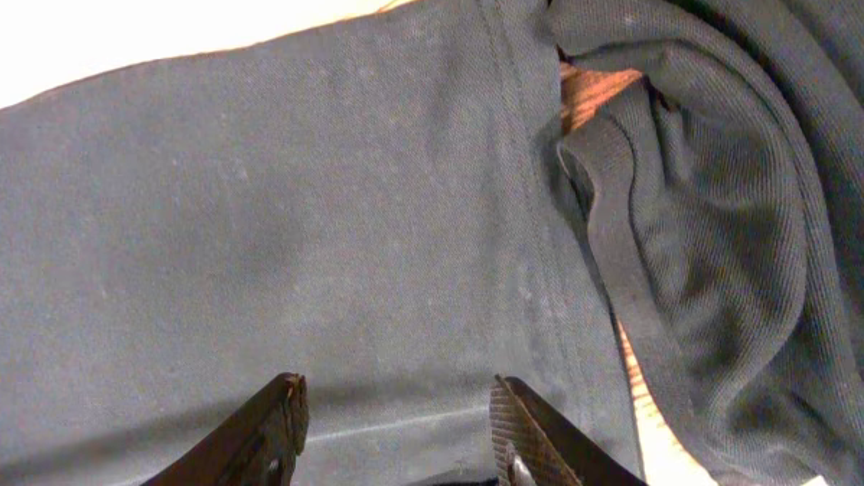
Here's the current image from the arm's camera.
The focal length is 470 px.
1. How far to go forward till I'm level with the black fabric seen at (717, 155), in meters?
Still 0.057 m.
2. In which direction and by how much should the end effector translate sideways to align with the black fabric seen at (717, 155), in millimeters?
I'd say 91 mm to the right.
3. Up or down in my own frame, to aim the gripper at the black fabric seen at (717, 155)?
Go up.
